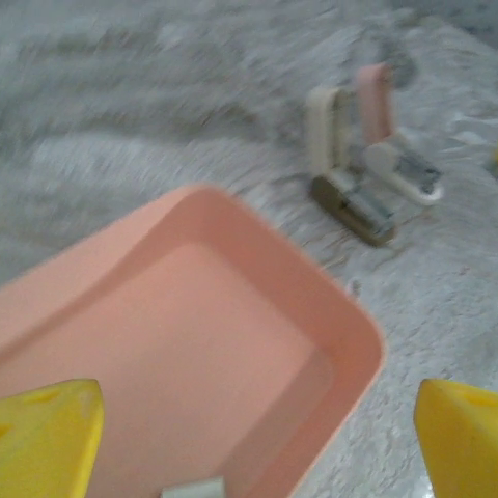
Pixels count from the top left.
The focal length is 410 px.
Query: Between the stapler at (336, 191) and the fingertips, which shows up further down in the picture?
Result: The fingertips.
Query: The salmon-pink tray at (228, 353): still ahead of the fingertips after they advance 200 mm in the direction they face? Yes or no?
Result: No.
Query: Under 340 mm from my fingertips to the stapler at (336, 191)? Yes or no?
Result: Yes.
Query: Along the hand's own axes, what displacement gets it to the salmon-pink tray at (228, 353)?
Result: Left 15 mm, down 66 mm, forward 97 mm.
